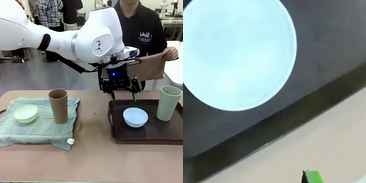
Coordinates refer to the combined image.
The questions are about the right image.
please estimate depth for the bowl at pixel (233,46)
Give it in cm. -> 24.9 cm
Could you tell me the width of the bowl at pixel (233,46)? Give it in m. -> 0.114 m
